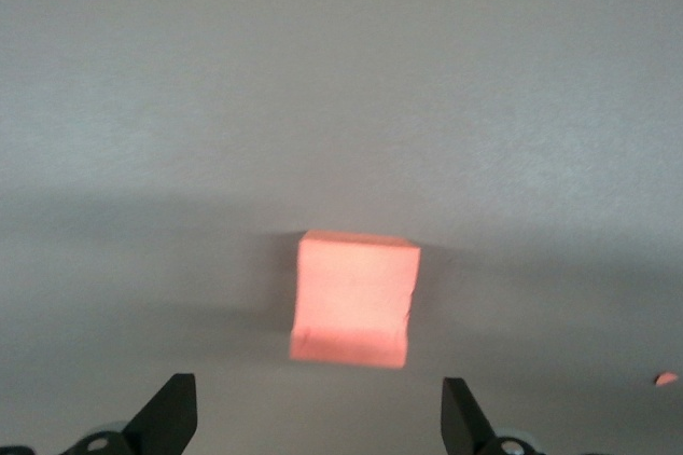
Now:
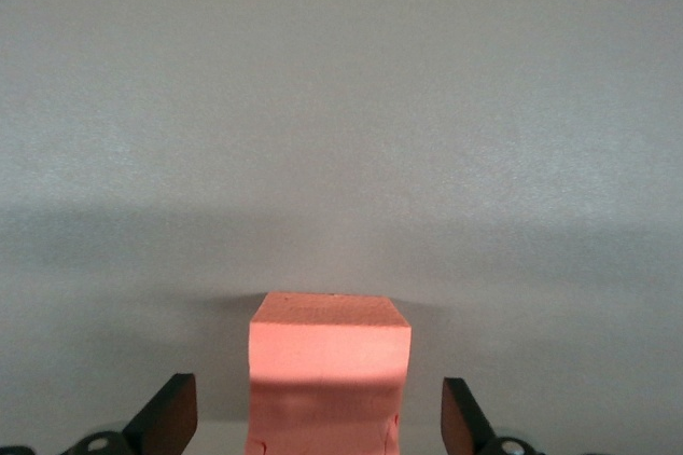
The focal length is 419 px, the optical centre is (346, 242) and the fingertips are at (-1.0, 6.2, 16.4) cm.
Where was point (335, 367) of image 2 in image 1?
[361, 277]
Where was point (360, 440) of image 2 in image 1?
[378, 331]
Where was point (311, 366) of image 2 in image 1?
[344, 274]
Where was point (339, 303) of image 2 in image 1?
[365, 237]
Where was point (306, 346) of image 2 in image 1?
[340, 260]
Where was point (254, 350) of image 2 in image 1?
[300, 263]
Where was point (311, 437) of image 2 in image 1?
[342, 327]
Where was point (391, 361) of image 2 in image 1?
[405, 273]
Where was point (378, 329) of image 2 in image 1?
[395, 249]
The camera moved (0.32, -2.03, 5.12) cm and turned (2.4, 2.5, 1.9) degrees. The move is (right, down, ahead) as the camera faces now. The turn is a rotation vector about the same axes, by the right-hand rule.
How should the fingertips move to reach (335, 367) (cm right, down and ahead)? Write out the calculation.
Same point in image 1: (361, 277)
Lens distortion: small
Without the rotation = (361, 277) rotated by (-2.4, -2.5, -1.9) degrees = (344, 295)
Disparity in y = 295 - 367 = -72 px
Pixels from centre = 295 - 242 = 53 px
Depth = (focal length × move down - pixels from centre × move ahead) / disparity = (419 × (-2.03) - 53 × 5.12) / (-72) = (-850.57 - 271.36) / (-72) = -1121.93 / (-72) = 15.6 cm
Right of the camera = (x - centre x) × depth / focal length = (335 - 346) × 15.6 / 419 = -0.4 cm
Down from the camera = (y - centre y) × depth / focal length = (367 - 242) × 15.6 / 419 = 4.7 cm
From the fingertips = (right, down, depth) - fingertips = (-0.4, 4.7, 15.6) - (-1.0, 6.2, 16.4) = (0.6, -1.5, -0.8) cm
Between the fingers? maybe
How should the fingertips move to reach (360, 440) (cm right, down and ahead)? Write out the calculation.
Same point in image 1: (378, 331)
Lens distortion: small
Without the rotation = (378, 331) rotated by (-2.4, -2.5, -1.9) degrees = (363, 348)
Disparity in y = 348 - 440 = -92 px
Pixels from centre = 348 - 242 = 106 px
Depth = (focal length × move down - pixels from centre × move ahead) / disparity = (419 × (-2.03) - 106 × 5.12) / (-92) = (-850.57 - 542.72) / (-92) = -1393.29 / (-92) = 15.1 cm
Right of the camera = (x - centre x) × depth / focal length = (360 - 346) × 15.1 / 419 = 0.5 cm
Down from the camera = (y - centre y) × depth / focal length = (440 - 242) × 15.1 / 419 = 7.1 cm
From the fingertips = (right, down, depth) - fingertips = (0.5, 7.1, 15.1) - (-1.0, 6.2, 16.4) = (1.5, 0.9, -1.3) cm
Between the fingers? yes
